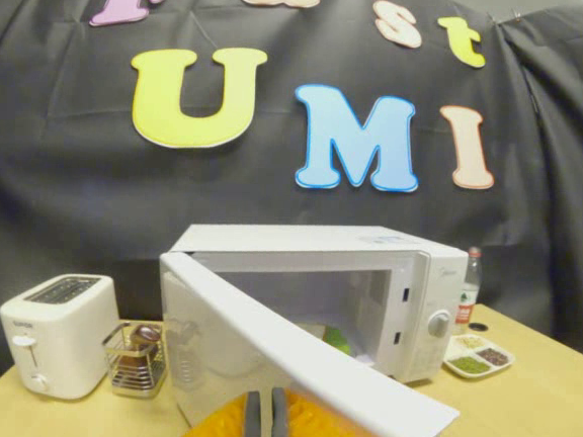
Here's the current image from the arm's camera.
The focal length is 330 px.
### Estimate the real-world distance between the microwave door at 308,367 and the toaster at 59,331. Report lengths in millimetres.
roughly 413 millimetres

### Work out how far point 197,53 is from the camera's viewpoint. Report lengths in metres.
Around 0.752 metres.

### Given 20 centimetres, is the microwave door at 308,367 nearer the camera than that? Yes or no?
Yes.

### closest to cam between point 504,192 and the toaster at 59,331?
It's the toaster at 59,331.

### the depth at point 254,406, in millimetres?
Depth: 116 millimetres.

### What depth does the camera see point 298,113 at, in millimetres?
Point 298,113 sits about 828 millimetres away.

